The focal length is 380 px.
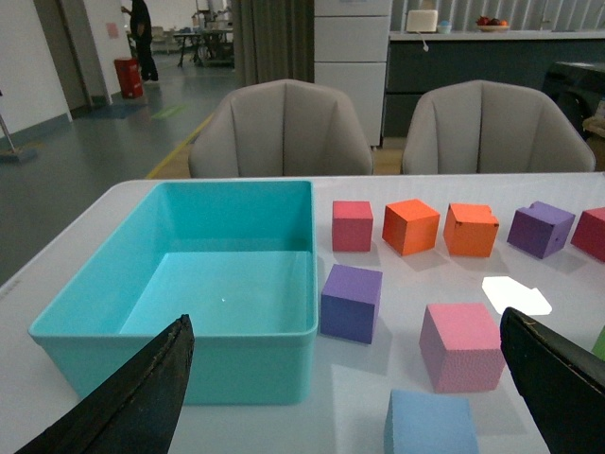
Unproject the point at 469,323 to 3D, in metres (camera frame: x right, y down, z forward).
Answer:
(0.159, 0.086, 0.357)

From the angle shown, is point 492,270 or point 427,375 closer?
point 427,375

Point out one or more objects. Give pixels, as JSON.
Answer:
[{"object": "grey floor", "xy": [86, 152]}, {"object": "dark counter", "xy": [473, 57]}]

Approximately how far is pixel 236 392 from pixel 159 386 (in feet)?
0.934

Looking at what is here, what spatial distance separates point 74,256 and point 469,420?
57.5cm

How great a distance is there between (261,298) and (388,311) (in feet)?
0.527

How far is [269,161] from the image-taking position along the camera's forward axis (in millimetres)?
1057

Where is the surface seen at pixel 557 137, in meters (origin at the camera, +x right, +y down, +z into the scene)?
(0.631, -0.235, 0.926)

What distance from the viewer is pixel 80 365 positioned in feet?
1.037

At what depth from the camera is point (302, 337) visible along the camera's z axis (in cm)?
29.5

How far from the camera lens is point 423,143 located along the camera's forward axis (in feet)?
3.145

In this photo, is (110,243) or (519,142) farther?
(519,142)

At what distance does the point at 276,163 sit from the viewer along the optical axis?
1.061 meters

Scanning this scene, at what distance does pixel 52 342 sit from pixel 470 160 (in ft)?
3.327

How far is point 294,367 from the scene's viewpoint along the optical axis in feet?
1.040

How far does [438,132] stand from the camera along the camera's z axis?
987mm

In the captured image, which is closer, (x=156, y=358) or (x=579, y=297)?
(x=156, y=358)

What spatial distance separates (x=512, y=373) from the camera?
9.5 cm
